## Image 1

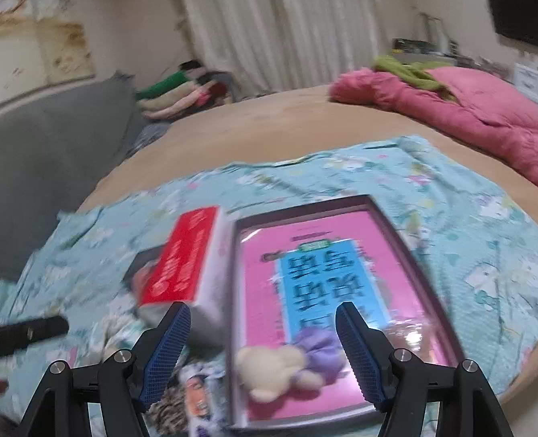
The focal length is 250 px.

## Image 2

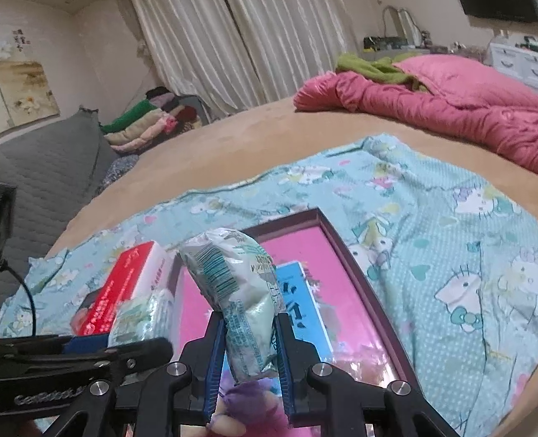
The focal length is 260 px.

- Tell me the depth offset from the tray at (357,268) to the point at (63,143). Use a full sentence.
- Seen from the camera, the point at (63,143) lies further off than the tray at (357,268) by about 88.4 cm.
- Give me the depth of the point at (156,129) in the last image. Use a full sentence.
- Looking through the camera, the point at (156,129) in the last image is about 175.7 cm away.
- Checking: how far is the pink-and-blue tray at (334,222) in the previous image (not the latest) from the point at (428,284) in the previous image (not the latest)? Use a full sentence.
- As the crow flies, the pink-and-blue tray at (334,222) in the previous image (not the latest) to the point at (428,284) in the previous image (not the latest) is 18.5 cm.
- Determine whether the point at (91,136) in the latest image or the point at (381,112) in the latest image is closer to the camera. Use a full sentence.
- Between the point at (91,136) in the latest image and the point at (381,112) in the latest image, the lens is nearest to the point at (381,112) in the latest image.
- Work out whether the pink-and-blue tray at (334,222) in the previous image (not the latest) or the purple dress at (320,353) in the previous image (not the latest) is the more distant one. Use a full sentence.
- Of the pink-and-blue tray at (334,222) in the previous image (not the latest) and the purple dress at (320,353) in the previous image (not the latest), the more distant from the viewpoint is the pink-and-blue tray.
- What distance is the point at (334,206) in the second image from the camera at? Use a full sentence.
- The point at (334,206) in the second image appears at a camera distance of 42.2 cm.
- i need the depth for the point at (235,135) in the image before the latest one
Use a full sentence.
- The point at (235,135) in the image before the latest one is at a depth of 92.5 cm.
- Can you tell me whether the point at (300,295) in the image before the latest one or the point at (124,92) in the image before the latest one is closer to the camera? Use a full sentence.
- Looking at the point at (300,295) in the image before the latest one and the point at (124,92) in the image before the latest one, the camera sits closer to the point at (300,295) in the image before the latest one.
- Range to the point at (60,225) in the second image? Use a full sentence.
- As far as I can tell, the point at (60,225) in the second image is 91.0 cm from the camera.
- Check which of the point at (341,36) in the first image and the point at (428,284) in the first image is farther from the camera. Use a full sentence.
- As for the point at (341,36) in the first image and the point at (428,284) in the first image, the farther away is the point at (341,36) in the first image.
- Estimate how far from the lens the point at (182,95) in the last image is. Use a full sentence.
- The z-distance from the camera to the point at (182,95) in the last image is 239.9 cm.
